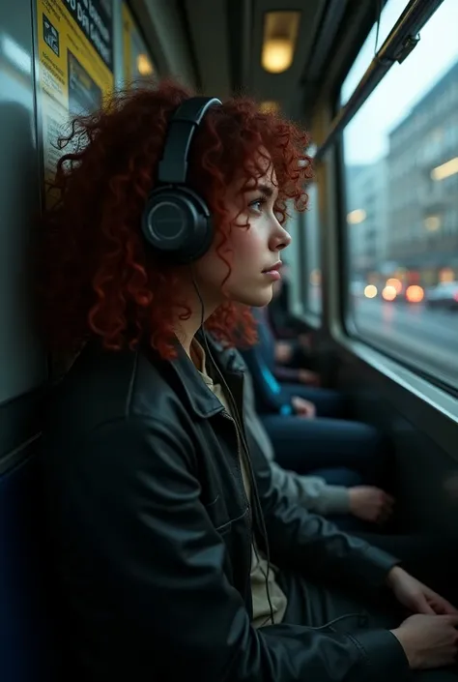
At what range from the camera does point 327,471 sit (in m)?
2.23

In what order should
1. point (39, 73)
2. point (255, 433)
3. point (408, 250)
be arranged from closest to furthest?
point (39, 73), point (255, 433), point (408, 250)

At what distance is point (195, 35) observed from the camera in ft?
8.74

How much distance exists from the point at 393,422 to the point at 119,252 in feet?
5.25

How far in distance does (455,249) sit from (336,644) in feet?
5.42

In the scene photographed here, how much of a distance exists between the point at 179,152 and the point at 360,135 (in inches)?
109

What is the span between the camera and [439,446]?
157 cm

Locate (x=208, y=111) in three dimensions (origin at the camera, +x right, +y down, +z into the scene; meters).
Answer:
(-0.03, -0.37, 0.91)

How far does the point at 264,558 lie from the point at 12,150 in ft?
3.13

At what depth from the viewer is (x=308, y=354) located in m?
4.83

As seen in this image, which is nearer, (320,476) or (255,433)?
(255,433)

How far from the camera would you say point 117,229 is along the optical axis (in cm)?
85

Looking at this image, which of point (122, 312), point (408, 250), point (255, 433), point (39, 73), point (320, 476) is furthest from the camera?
point (408, 250)

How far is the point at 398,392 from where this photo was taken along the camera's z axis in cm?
204

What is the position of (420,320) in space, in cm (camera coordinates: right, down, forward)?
(94, -10, 279)

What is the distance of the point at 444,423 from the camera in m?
1.49

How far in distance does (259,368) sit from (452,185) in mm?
1066

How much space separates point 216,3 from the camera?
2.27 meters

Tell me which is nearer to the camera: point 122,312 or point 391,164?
point 122,312

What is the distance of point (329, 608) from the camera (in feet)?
3.89

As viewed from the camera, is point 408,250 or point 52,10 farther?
point 408,250

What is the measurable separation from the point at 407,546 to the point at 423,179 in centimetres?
168

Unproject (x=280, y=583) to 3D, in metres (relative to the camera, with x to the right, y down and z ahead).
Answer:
(0.11, 0.53, 1.25)
